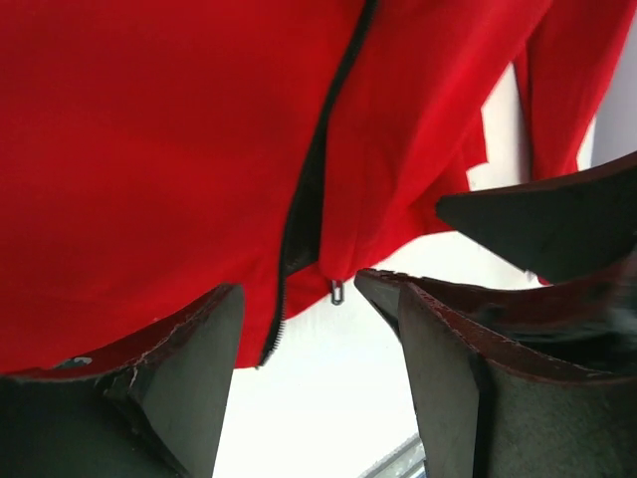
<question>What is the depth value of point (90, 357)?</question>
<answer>About 8 centimeters.</answer>
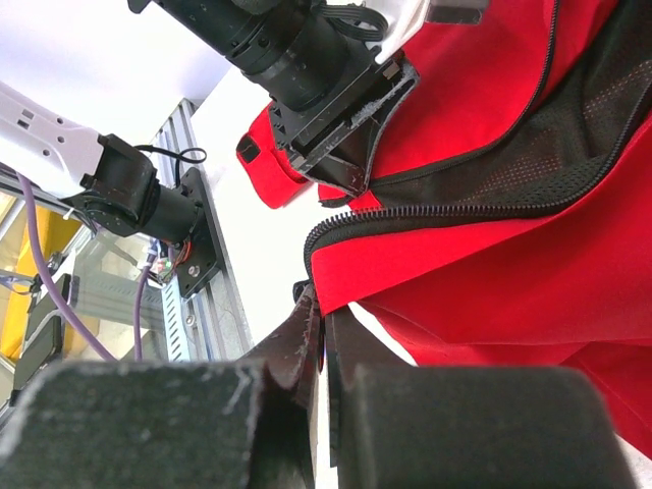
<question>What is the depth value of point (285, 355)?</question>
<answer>About 8 centimeters.</answer>
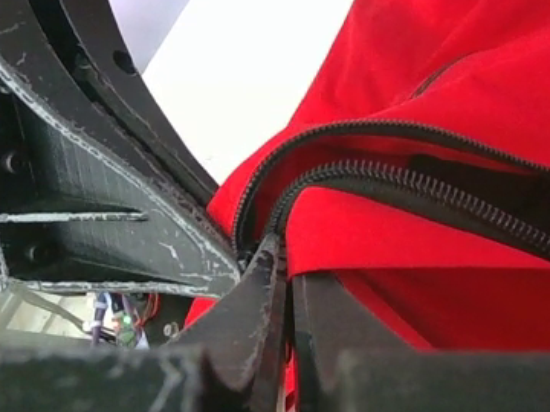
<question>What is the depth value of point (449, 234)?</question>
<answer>About 13 centimeters.</answer>
